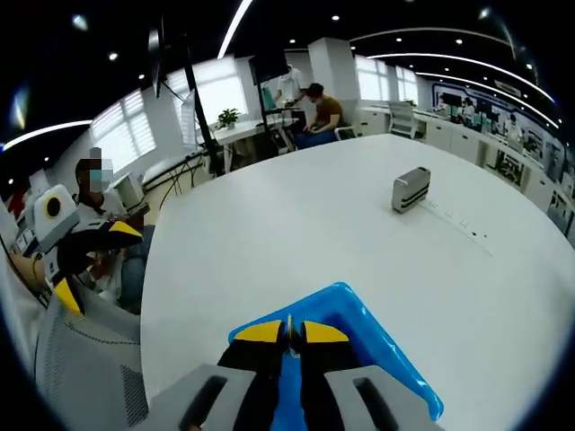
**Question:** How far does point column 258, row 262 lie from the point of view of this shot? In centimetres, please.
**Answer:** 28.1

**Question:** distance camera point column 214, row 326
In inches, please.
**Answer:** 8.0

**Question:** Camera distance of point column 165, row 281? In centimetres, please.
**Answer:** 27.4

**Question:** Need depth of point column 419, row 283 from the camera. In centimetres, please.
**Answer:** 20.2

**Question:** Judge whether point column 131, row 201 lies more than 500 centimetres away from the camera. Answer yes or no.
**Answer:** no

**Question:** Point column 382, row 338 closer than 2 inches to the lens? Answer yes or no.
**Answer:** no

